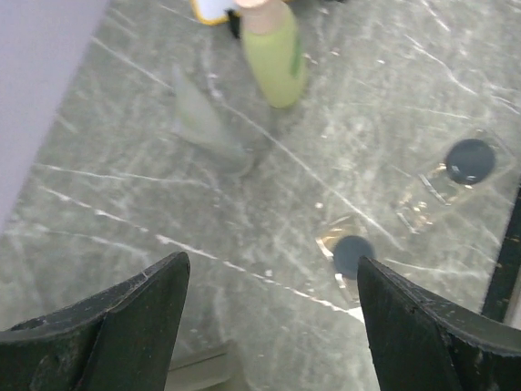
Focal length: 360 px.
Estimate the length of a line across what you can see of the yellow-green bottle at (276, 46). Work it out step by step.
Real span ≈ 7.0 cm
Edge pixels: (245, 54), (300, 41)
Apparent span = sqrt((300 - 245)^2 + (54 - 41)^2) = 57 px
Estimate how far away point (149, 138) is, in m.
0.556
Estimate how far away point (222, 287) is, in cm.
48.6
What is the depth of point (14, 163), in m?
0.570
